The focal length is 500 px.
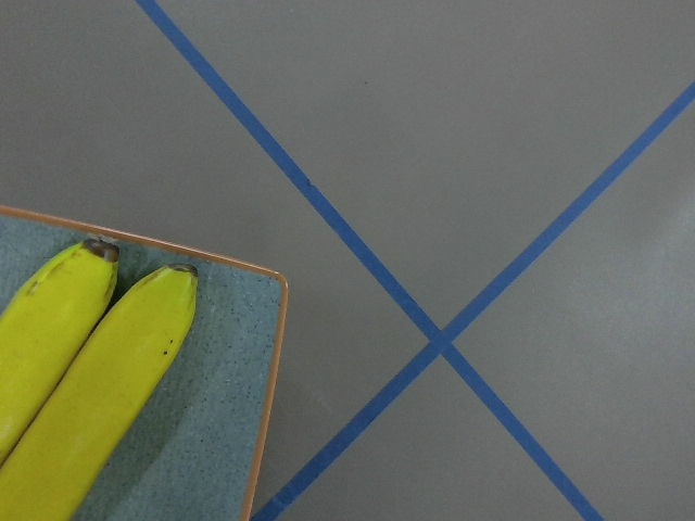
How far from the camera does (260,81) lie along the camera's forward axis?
0.332 metres

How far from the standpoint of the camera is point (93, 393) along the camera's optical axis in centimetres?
22.3

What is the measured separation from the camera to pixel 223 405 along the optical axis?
249mm

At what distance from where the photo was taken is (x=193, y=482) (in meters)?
0.243

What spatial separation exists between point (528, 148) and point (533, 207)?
45 mm

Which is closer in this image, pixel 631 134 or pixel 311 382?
pixel 311 382

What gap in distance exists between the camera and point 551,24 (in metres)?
0.387

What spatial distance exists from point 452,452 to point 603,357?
0.418ft

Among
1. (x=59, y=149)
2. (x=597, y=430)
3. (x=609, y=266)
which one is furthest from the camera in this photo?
(x=609, y=266)

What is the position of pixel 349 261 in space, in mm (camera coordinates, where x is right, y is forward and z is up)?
(1, 324, 1)

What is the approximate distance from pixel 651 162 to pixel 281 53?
28.7 centimetres

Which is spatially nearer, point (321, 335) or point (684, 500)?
point (321, 335)

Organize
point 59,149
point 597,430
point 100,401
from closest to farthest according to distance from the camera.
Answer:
point 100,401 < point 59,149 < point 597,430

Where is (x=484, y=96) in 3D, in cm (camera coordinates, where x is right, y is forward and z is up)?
(9.9, 36.4, 12.1)

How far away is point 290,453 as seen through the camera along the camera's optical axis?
0.297 meters

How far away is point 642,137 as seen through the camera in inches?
15.21

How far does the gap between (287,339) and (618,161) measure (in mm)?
279

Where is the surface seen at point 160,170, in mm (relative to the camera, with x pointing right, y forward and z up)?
(-115, 310, 56)

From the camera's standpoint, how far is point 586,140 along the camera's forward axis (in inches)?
14.79

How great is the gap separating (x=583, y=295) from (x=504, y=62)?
18.0 centimetres

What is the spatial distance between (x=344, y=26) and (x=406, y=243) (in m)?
0.158

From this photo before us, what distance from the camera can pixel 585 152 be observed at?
37.4 centimetres
